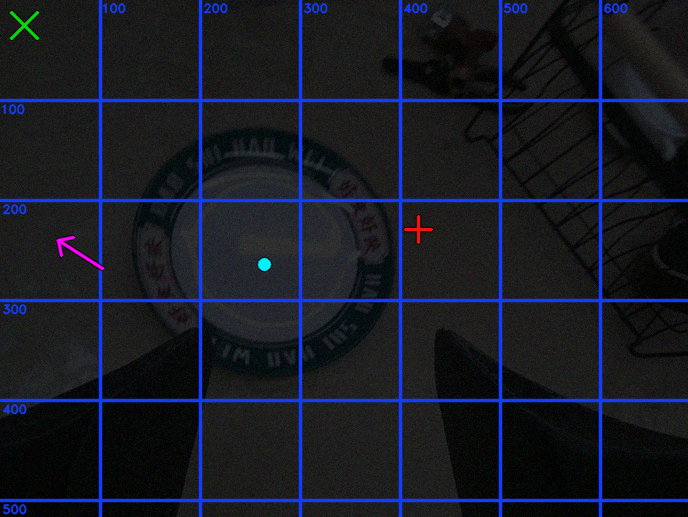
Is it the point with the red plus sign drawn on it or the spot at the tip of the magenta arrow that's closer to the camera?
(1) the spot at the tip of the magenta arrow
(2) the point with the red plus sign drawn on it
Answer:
(1) the spot at the tip of the magenta arrow
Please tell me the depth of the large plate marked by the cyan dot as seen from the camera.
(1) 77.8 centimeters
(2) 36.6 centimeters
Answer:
(2) 36.6 centimeters
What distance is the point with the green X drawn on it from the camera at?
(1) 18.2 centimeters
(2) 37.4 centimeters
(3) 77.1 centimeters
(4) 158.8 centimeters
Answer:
(2) 37.4 centimeters
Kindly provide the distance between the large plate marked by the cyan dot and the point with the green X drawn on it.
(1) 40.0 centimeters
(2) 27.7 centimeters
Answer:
(2) 27.7 centimeters
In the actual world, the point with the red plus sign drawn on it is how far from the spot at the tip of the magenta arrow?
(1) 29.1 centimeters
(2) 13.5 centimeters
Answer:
(1) 29.1 centimeters
